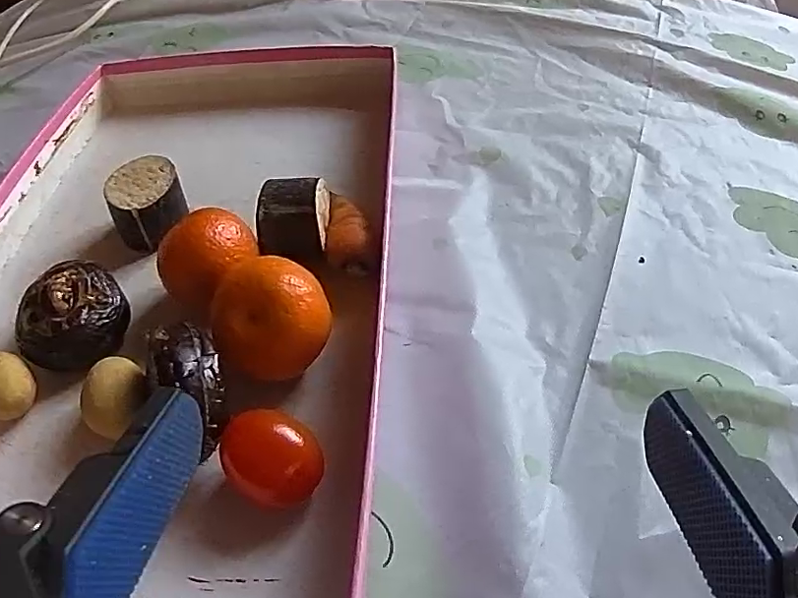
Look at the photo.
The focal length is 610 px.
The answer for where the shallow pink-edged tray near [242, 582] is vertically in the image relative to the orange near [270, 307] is down.
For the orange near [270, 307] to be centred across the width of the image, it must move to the right.
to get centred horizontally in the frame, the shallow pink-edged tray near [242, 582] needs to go right.
